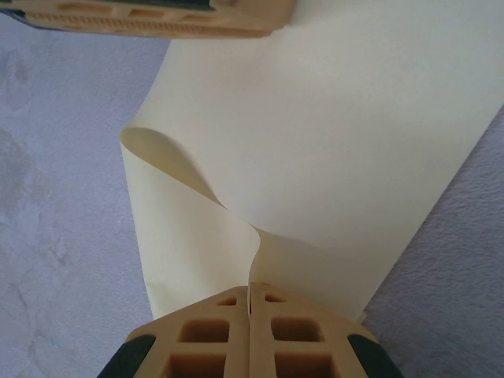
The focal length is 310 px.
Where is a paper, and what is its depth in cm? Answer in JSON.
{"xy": [327, 129], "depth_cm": 8.5}
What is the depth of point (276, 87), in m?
0.09
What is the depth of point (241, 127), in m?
0.10
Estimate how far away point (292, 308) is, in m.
0.07
